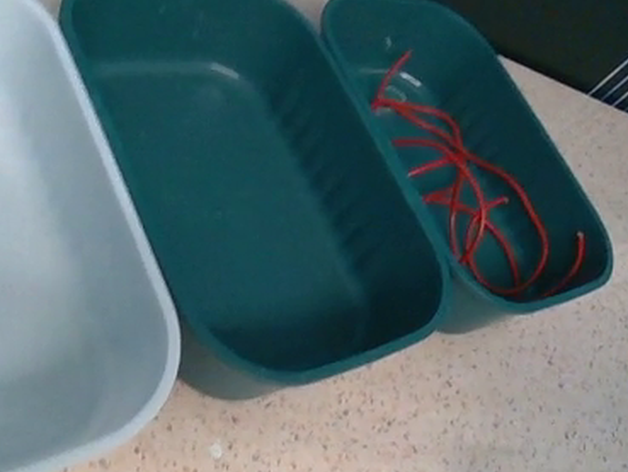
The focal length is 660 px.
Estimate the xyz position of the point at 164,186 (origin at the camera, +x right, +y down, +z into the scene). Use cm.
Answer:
(-8.6, -2.8, 38.0)

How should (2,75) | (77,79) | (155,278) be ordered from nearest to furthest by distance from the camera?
1. (155,278)
2. (77,79)
3. (2,75)

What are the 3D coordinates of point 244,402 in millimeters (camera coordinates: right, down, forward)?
(-36, 87, 337)

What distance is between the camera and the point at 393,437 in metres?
0.374

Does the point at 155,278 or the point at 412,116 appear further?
the point at 412,116

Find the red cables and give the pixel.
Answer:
(472,195)

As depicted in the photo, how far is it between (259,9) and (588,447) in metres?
0.359

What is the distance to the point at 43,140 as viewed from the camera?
0.332m

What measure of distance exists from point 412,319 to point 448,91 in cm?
25.3

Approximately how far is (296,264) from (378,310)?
55 millimetres

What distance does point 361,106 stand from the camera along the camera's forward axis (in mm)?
404

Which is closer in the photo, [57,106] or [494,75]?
[57,106]

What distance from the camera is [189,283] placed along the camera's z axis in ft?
1.163

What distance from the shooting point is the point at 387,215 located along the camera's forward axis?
39.2cm

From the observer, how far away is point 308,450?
1.121 ft

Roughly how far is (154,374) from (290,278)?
143 millimetres

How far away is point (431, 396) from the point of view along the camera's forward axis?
0.403 meters

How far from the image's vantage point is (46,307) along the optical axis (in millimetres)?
307
